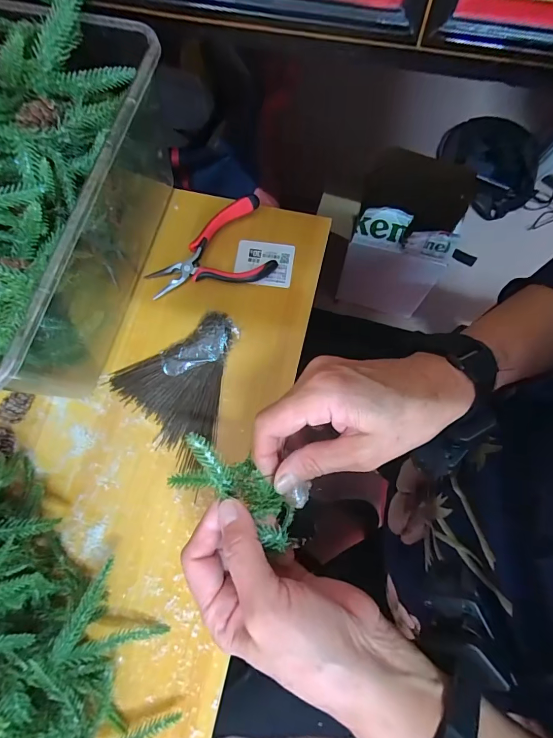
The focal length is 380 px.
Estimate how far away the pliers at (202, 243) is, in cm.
39.1
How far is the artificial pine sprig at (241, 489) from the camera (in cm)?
22.5
